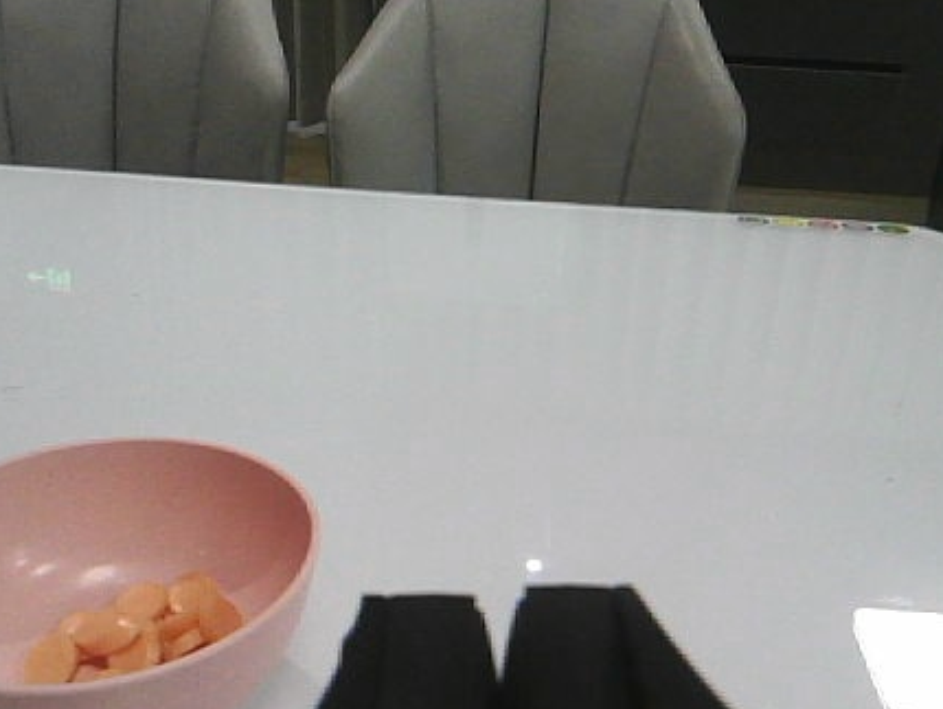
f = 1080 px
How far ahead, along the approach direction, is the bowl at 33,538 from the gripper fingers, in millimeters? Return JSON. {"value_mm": 226}
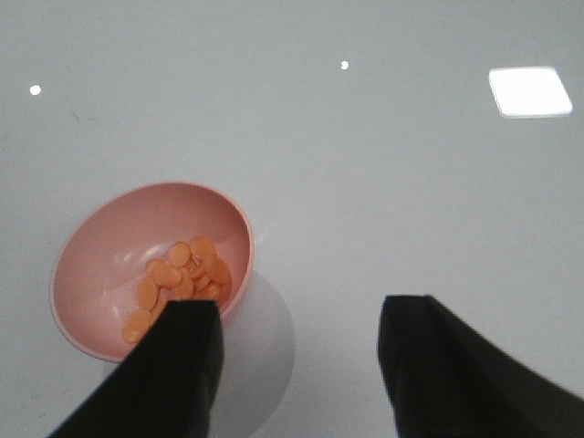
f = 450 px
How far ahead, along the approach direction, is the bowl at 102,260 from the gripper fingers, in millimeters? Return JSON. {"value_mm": 190}
